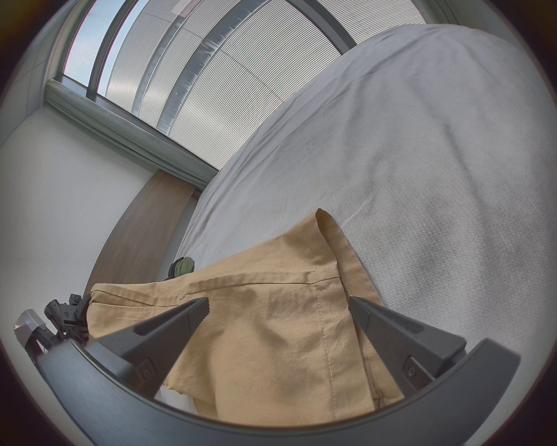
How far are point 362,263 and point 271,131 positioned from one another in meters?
0.597

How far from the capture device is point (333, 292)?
0.104 metres

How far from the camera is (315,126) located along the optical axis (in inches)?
10.96

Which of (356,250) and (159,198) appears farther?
(159,198)

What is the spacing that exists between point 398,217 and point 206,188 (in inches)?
51.48

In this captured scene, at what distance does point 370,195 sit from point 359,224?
30mm

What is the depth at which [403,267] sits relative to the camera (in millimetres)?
83

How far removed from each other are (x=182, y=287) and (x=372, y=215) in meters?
0.238

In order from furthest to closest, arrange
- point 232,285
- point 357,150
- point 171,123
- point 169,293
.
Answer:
point 171,123
point 169,293
point 357,150
point 232,285

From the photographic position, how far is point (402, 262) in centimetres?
8.4

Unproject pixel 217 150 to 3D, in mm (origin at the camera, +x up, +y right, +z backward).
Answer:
(620, -522, -1150)

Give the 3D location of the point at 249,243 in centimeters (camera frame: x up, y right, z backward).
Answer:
(-3.4, -5.0, -25.4)

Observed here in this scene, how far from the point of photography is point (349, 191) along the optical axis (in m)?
0.146

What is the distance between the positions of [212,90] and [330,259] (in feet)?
4.231

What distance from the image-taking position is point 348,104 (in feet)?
0.741

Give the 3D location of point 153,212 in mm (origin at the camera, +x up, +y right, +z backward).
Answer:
(77, -930, -920)

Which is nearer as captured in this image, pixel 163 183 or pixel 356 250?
pixel 356 250

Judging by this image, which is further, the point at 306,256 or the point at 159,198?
the point at 159,198

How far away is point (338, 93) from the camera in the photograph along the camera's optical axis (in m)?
0.279

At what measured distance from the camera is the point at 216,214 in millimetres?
517

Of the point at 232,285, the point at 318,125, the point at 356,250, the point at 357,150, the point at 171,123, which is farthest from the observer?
the point at 171,123

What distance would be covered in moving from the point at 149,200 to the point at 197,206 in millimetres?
389

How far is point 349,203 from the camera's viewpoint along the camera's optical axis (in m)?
0.140
